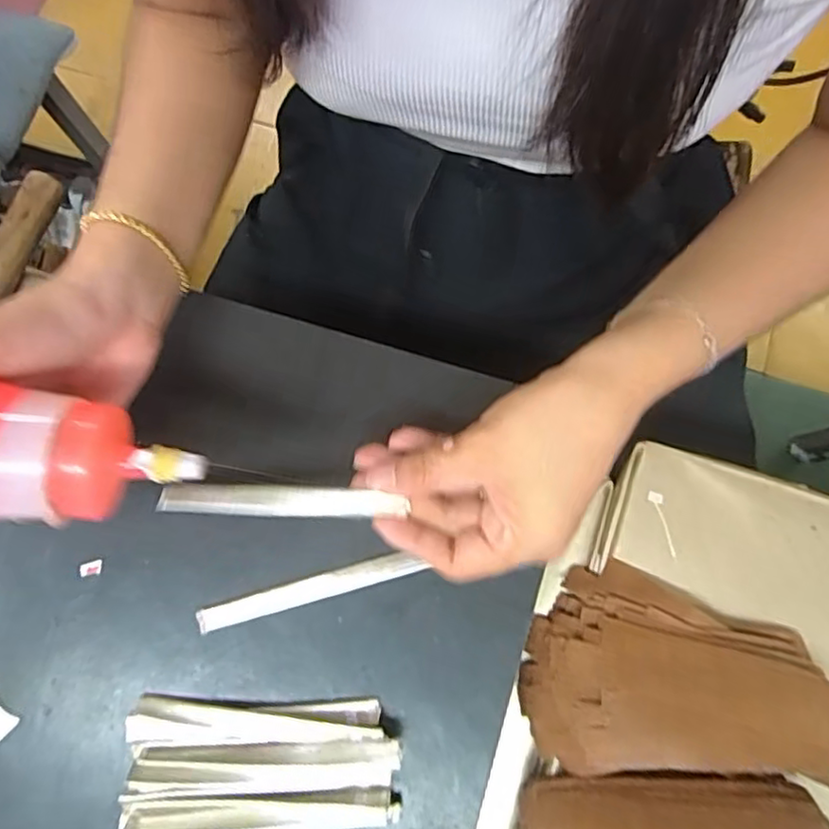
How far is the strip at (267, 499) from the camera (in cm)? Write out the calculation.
Opposite edges: (160, 496), (409, 506)
Actual size ~ 11.9 cm
Size in pixels = sqrt((409 - 160)**2 + (506 - 496)**2) = 249 px
Focal length ~ 630 px
Distance = focal length * actual size / size in pixels = 630 * 11.9 / 249 = 30.1 cm
